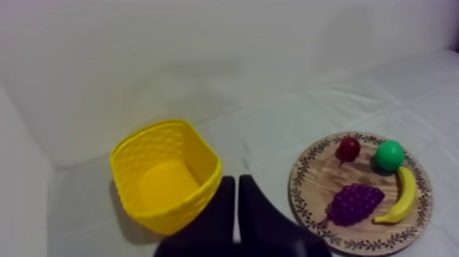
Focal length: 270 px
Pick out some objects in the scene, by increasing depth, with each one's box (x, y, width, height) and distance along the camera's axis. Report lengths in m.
- yellow banana: [374, 167, 43, 57]; 0.411 m
- purple grape bunch: [327, 183, 58, 43]; 0.428 m
- green ball: [375, 141, 29, 30]; 0.491 m
- red cherry: [335, 137, 26, 26]; 0.544 m
- round wooden plate: [289, 132, 144, 124]; 0.546 m
- yellow plastic basket: [110, 120, 111, 114]; 0.611 m

